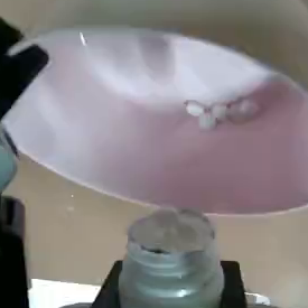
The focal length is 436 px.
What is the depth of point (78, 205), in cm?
52.1
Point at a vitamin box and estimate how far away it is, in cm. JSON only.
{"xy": [171, 297], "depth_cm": 11.9}
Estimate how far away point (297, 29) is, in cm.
11.1
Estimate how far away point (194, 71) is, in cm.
18.3
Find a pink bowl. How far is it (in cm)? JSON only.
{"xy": [178, 130], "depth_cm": 20.1}
